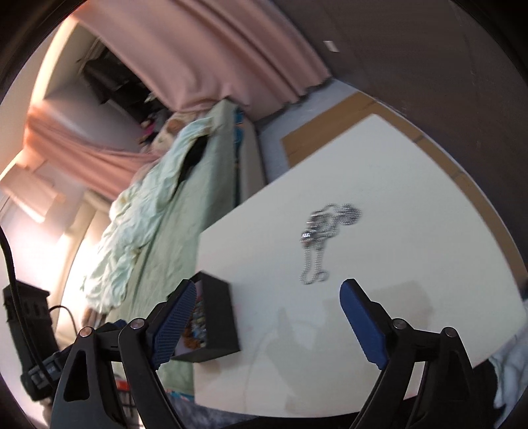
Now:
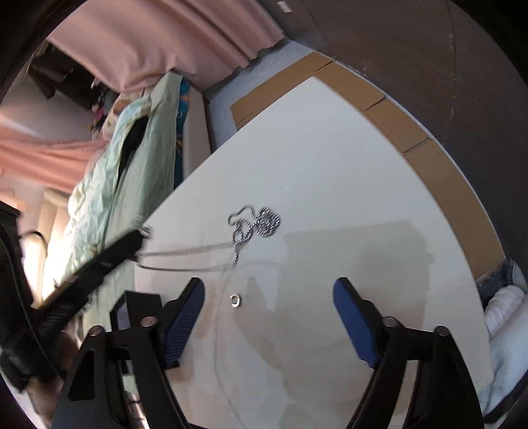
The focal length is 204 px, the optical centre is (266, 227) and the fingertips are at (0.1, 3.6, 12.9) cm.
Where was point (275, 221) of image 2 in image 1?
[357, 213]
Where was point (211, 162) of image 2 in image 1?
[288, 176]
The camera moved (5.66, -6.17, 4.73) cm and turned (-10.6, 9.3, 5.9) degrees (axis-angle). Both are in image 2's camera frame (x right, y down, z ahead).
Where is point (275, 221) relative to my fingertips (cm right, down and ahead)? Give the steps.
In image 1: (357, 213)
Lens distortion: small
Corrected for the turn = (357, 213) rotated by (10.6, -9.3, -5.9) degrees = (318, 169)
Disparity in y = 169 − 221 = -52 px
Pixels from centre = 169 − 227 = -58 px
Depth = (focal length × move down − pixels from centre × move ahead) / disparity = (204 × (-6.17) − (-58) × 4.73) / (-52) = (-1258.68 − (-274.34)) / (-52) = -984.34 / (-52) = 18.9 cm
Right of the camera = (x − centre x) × depth / focal length = (275 − 266) × 18.9 / 204 = 0.8 cm
Down from the camera = (y − centre y) × depth / focal length = (221 − 227) × 18.9 / 204 = -0.6 cm
Offset = (right, down, depth) − fingertips = (0.8, -0.6, 18.9) − (0.1, 3.6, 12.9) = (0.7, -4.2, 6.0) cm
Would the fingertips close on that exact spot? no
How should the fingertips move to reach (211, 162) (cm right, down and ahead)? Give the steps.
In image 1: (288, 176)
Lens distortion: too large to triangulate
Depth ≈ 26.9 cm
Right of the camera ≈ -7.7 cm
Down from the camera ≈ -9.1 cm
Offset = (right, down, depth) − fingertips = (-7.7, -9.1, 26.9) − (0.1, 3.6, 12.9) = (-7.8, -12.7, 14.0) cm
Would the fingertips close on that exact spot? no
